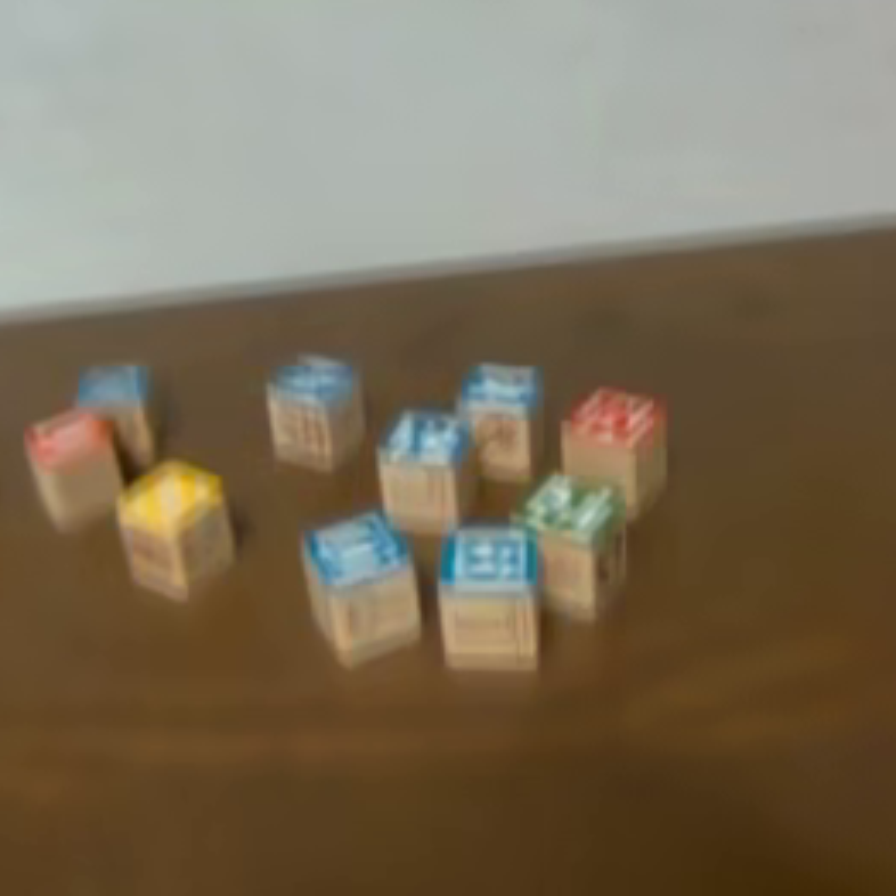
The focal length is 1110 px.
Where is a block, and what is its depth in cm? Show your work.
Location: (364, 593)
Endpoints: (341, 525), (383, 652)
Apparent size = √((383 − 341)² + (652 − 525)²) = 134 px
True size ≈ 4.3 cm
Distance from the camera = focal length × true size ÷ apparent size = 1110 × 4.3 ÷ 134 = 35.6 cm
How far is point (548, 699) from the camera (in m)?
0.337
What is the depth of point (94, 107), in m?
0.602
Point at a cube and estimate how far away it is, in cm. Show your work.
Location: (172, 518)
Endpoints: (160, 468), (191, 590)
Apparent size = √((191 − 160)² + (590 − 468)²) = 126 px
True size ≈ 4.7 cm
Distance from the camera = focal length × true size ÷ apparent size = 1110 × 4.7 ÷ 126 = 41.4 cm
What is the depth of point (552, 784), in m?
0.309
